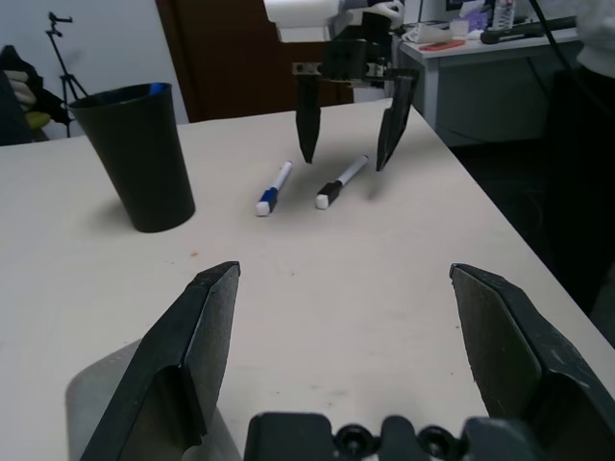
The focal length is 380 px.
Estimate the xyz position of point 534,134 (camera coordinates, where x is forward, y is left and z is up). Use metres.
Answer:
(2.056, -1.249, 0.554)

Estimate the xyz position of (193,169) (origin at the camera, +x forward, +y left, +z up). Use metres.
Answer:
(0.469, 0.142, 0.082)

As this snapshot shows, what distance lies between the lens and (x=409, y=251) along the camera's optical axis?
27.2cm

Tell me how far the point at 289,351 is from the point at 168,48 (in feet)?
6.971

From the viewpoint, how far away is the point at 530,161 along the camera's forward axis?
1.941 m

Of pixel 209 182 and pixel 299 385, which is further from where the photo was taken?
pixel 209 182

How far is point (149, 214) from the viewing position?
333 mm

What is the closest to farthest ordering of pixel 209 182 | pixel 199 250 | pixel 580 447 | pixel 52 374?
pixel 580 447
pixel 52 374
pixel 199 250
pixel 209 182

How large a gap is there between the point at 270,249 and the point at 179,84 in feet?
6.516

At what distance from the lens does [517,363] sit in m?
0.082

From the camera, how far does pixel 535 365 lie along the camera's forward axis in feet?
0.248

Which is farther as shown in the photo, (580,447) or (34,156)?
(34,156)

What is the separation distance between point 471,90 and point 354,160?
1830 mm

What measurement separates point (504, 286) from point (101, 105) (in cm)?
34.8

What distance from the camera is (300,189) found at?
381 millimetres

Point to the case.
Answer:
(104, 401)

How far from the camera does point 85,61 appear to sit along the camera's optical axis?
1.967 meters

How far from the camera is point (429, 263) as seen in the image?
257 millimetres
